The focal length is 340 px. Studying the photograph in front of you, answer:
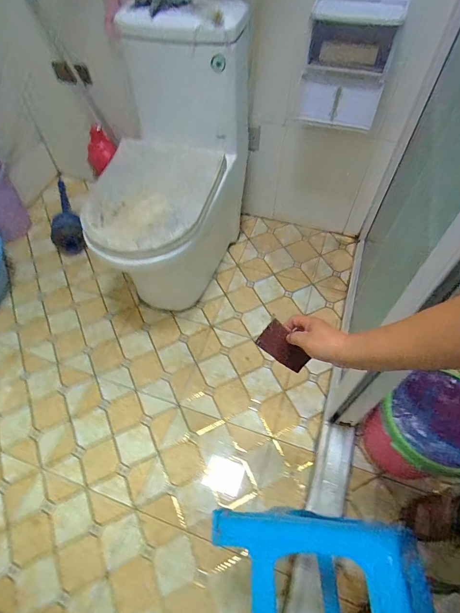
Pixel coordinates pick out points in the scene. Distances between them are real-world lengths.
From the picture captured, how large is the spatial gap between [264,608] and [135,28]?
1.36m

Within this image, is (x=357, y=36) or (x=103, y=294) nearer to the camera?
(x=357, y=36)

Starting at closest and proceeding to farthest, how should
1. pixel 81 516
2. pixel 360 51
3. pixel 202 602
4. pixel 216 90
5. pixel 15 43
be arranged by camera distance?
1. pixel 202 602
2. pixel 81 516
3. pixel 360 51
4. pixel 216 90
5. pixel 15 43

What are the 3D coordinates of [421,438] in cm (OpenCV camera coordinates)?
(43.0, 29.8, 77.9)

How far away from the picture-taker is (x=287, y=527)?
464 millimetres

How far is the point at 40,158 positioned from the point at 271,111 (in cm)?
113.8

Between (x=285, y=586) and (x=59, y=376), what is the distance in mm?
898

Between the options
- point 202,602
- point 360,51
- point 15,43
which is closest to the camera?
point 202,602

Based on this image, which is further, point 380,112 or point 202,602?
point 380,112

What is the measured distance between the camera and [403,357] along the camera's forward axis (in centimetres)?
43.7

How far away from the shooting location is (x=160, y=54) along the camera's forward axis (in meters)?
1.08

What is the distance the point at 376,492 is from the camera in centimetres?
93.6

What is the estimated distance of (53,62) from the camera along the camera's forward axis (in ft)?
4.39

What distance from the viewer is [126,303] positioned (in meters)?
1.32

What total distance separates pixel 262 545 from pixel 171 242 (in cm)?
68.3

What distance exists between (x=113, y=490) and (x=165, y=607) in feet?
0.99

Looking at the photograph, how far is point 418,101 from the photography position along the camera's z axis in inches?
40.30

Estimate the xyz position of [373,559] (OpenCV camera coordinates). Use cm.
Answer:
(18.4, 32.5, 43.7)

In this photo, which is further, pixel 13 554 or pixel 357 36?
pixel 357 36

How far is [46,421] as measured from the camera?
41.29 inches

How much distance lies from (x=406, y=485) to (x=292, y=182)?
1172 millimetres

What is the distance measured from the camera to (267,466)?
98.1cm

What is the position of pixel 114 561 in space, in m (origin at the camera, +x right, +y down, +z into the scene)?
(-0.293, 0.647, 0.839)
